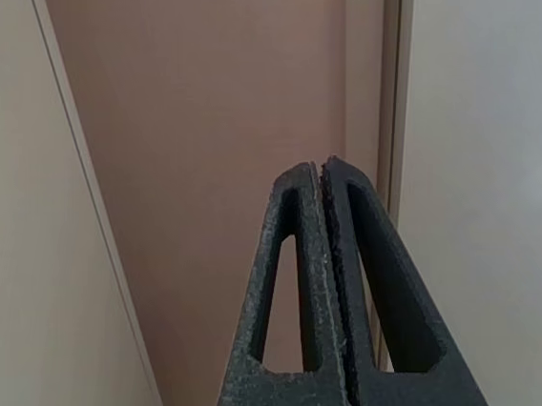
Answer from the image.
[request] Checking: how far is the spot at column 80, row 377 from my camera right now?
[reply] About 46.8 cm.
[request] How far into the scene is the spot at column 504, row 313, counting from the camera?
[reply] About 71.8 cm.
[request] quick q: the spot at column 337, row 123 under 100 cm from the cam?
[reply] Yes.
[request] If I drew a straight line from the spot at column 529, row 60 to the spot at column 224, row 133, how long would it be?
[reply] About 29.3 cm.
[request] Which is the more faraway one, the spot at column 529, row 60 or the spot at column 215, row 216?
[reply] The spot at column 215, row 216.
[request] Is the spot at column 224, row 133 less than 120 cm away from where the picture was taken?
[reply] Yes.
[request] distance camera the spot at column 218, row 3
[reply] About 56.3 cm.
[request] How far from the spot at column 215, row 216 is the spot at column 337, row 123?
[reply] About 18.0 cm.
